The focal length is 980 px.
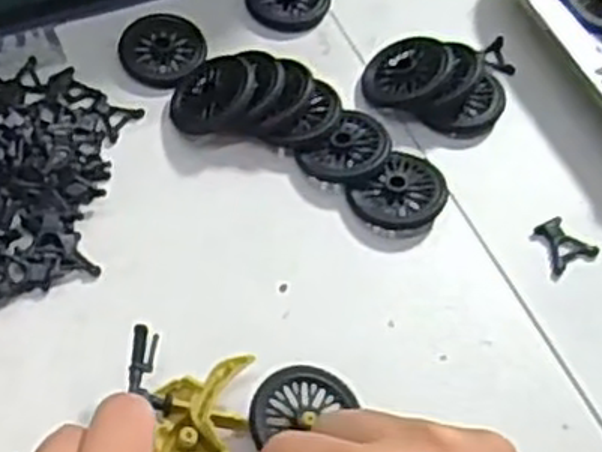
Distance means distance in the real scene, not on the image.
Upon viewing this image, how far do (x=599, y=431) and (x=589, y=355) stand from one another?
29mm

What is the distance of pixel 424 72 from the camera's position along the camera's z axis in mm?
410

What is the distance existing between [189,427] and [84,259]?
81 millimetres

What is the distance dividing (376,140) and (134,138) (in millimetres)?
97

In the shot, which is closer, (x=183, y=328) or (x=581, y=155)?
(x=183, y=328)

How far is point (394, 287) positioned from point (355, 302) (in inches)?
0.65

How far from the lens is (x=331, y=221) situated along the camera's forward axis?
38.4cm

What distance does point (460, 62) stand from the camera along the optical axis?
1.348ft

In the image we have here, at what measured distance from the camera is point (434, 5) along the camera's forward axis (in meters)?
0.45

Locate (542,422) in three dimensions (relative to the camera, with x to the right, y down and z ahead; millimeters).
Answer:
(82, 67, 353)

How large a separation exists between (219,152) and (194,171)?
1.4 centimetres

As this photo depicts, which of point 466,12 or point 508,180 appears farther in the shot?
point 466,12

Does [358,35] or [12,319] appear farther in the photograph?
[358,35]

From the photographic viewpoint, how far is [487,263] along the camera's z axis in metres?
0.38

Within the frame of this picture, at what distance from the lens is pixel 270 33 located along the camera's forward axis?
0.43 metres

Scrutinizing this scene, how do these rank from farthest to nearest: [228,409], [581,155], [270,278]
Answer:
[581,155]
[270,278]
[228,409]

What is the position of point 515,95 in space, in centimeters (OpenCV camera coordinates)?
(8.9, -5.5, 42.9)

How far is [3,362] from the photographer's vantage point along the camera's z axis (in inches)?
13.35

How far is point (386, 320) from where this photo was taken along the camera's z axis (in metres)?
0.37

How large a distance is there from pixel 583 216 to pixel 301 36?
14.0cm

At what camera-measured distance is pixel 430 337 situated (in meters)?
0.36

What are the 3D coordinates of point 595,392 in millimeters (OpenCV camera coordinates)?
(101, 58, 362)

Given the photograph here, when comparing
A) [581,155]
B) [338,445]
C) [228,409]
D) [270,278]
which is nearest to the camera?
[338,445]
